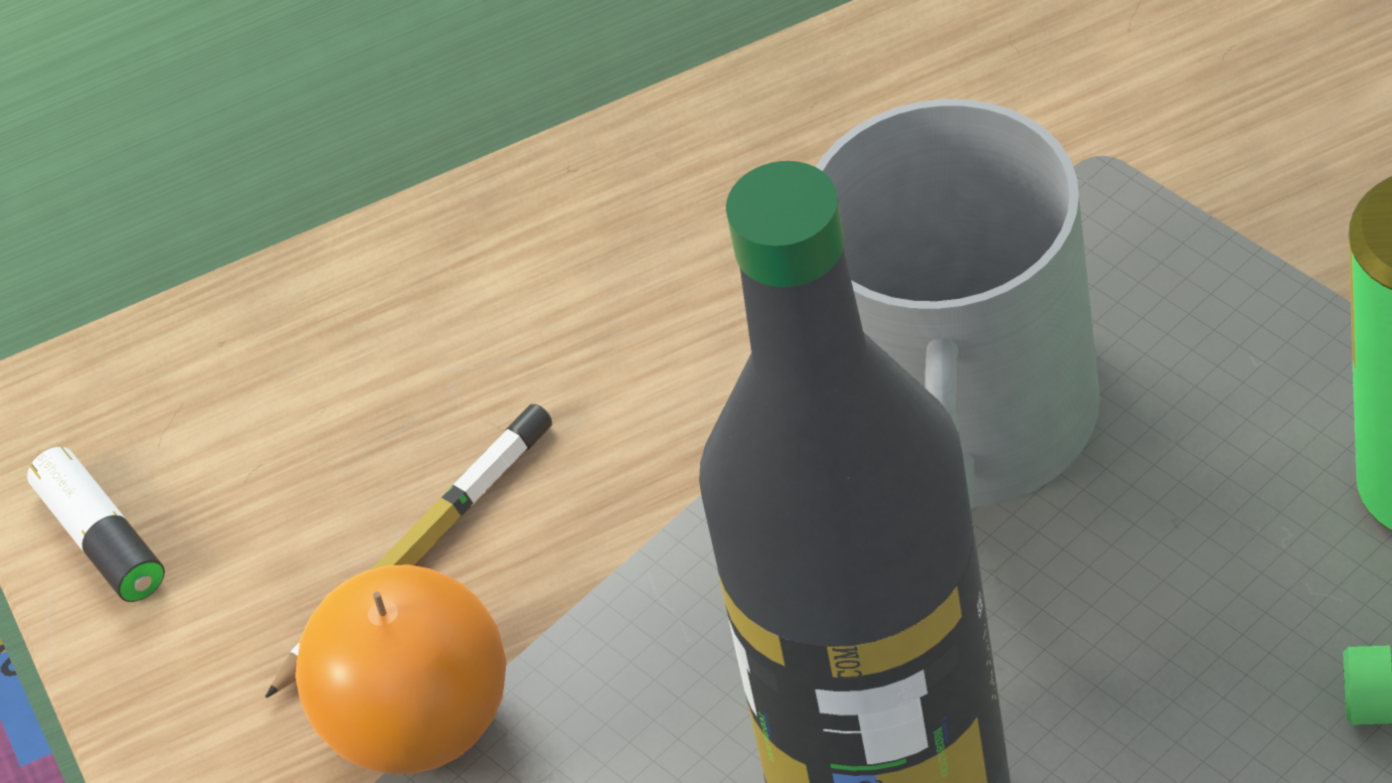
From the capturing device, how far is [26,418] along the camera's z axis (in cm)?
155.1

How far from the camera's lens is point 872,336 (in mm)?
1409

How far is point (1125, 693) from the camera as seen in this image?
4.635 feet

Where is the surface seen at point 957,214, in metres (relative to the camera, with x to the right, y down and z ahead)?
(0.089, -0.060, 1.483)

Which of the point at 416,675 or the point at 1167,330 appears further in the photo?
the point at 1167,330

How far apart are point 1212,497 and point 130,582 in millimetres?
366

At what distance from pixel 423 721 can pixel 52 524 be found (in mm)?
197

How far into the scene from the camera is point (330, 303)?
5.134 feet

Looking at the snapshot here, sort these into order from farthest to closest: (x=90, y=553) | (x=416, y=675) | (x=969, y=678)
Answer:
1. (x=90, y=553)
2. (x=416, y=675)
3. (x=969, y=678)

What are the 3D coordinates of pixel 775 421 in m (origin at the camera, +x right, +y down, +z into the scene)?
(0.022, 0.008, 1.209)

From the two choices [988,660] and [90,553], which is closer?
[988,660]

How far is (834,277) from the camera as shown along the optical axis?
1.173 metres

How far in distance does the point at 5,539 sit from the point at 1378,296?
48.9cm

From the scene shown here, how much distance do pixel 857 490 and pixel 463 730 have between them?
0.235 m

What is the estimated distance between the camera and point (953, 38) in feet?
5.264

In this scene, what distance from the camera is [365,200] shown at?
5.744ft

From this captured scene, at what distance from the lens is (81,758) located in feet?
4.771
